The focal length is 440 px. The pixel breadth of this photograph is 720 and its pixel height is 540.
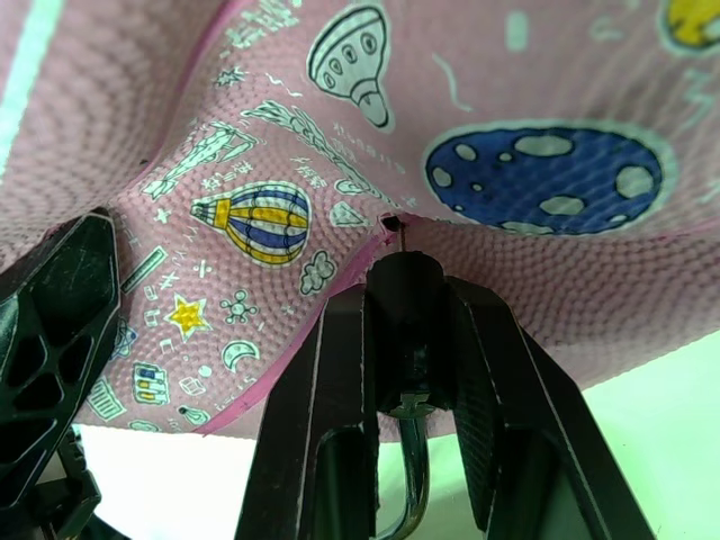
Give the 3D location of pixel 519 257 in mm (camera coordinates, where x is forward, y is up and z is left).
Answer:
(99, 2, -36)

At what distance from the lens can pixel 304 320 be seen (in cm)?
11.1

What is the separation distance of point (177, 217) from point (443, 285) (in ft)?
0.223

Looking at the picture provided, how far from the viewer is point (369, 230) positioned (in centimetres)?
10.9

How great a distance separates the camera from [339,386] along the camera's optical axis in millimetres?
64

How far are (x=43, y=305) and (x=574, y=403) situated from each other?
106 mm

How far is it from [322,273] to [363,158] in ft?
0.149

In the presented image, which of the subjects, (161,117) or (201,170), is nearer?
(161,117)

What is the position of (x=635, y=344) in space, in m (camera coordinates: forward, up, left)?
(0.086, -0.016, -0.054)

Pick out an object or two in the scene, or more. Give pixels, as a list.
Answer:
- needle (403, 239)

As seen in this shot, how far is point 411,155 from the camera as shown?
0.063m

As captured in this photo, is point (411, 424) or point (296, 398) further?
point (411, 424)

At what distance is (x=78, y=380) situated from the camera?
0.105m

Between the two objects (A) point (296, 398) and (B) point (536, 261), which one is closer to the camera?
(A) point (296, 398)

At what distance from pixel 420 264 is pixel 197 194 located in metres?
0.058

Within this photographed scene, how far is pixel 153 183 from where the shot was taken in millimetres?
107

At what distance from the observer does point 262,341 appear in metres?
0.112

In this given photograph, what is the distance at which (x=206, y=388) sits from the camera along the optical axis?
11.6 cm
